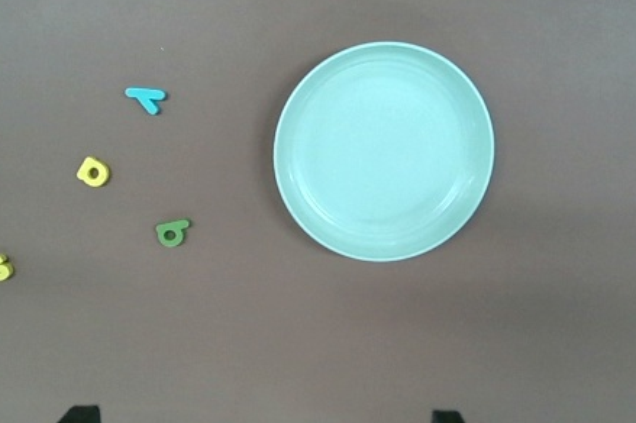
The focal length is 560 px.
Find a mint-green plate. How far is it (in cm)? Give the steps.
Location: (384, 151)
Edges: (274, 152), (494, 152)
Span in the image = 494 - 274 = 220 px
Real span ≈ 19.8 cm
Distance from the camera = focal length · real span / span in the image = 560 · 19.8 / 220 = 50.4 cm
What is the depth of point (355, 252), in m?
0.53
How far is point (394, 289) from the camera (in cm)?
56.5
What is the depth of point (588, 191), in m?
0.54
